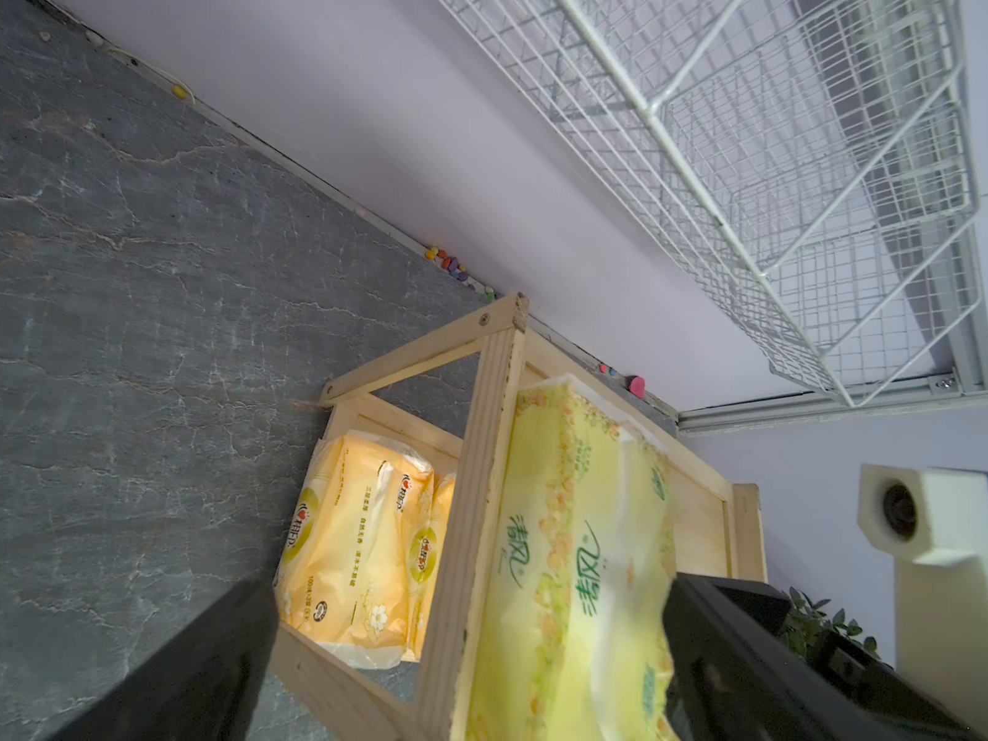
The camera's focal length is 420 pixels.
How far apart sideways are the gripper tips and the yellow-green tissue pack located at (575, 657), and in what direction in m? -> right by 0.040
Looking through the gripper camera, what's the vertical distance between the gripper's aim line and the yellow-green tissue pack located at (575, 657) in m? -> down by 0.065
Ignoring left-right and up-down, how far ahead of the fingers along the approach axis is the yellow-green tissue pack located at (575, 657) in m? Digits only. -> 0.025
